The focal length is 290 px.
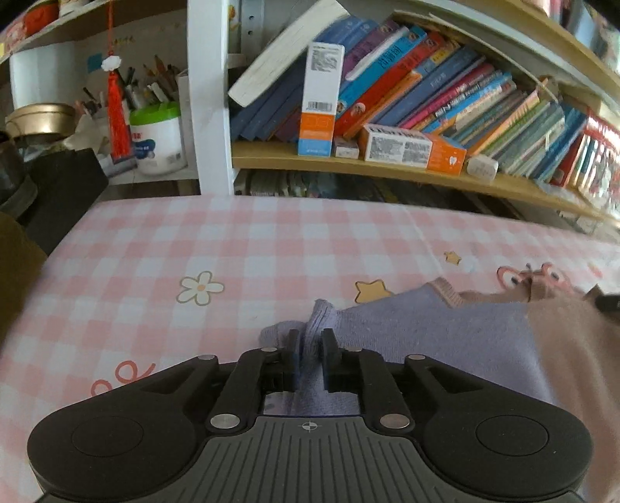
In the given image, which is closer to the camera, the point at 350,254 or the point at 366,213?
the point at 350,254

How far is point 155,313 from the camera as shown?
197 mm

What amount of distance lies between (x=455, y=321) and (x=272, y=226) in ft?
0.640

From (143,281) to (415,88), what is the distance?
0.404m

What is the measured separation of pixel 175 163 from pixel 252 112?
0.436 ft

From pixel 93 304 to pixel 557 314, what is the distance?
0.409 m

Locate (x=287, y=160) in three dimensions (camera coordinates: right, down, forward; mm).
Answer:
(-29, -130, 335)

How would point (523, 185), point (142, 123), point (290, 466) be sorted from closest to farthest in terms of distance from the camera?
point (290, 466) → point (142, 123) → point (523, 185)

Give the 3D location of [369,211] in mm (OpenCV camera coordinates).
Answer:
(68, -65, 330)

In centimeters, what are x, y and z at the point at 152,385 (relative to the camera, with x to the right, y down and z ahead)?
(-4.7, 3.5, 7.2)

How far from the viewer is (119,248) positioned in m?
0.250

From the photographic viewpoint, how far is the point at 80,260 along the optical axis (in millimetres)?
232

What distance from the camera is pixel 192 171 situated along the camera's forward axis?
1.278 ft

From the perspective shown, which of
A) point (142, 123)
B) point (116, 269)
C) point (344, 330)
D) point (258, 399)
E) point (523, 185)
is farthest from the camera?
point (523, 185)

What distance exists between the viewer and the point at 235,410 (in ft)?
0.213

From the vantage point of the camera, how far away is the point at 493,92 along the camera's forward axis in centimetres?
32.1

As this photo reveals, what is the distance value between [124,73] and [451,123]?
601mm

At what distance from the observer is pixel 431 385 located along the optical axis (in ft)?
0.244

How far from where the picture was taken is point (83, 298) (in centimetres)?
19.7

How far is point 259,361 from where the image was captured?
92 mm

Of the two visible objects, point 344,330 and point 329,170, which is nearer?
point 344,330

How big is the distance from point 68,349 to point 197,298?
0.119 metres

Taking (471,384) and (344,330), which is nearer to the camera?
(471,384)
